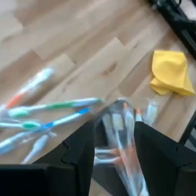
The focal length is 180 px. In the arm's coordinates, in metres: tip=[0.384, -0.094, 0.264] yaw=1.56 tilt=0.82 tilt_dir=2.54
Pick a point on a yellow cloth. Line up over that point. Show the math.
Yellow cloth: pixel (170, 72)
Where the gripper would land: (31, 146)
Gap right in the image: about 0.324 m
Gap up in the image: about 0.198 m
Image right, in the arm's axes = (cos(yaw), sin(yaw)) = (cos(1.56), sin(1.56)) = (0.011, 1.000)
Image up, in the arm's axes = (-sin(yaw), cos(yaw)) = (-1.000, 0.011)
Move = gap right * image right + gap up * image up = 0.324 * (0.011, 1.000) + 0.198 * (-1.000, 0.011) = (-0.194, 0.326) m
Goal = tip + move = (0.384, -0.094) + (-0.194, 0.326) = (0.190, 0.232) m
Distance to move = sqrt((-0.194)^2 + 0.326^2) = 0.379 m
Lined up before moving (within 0.02 m)? 0.379 >= 0.02, so no
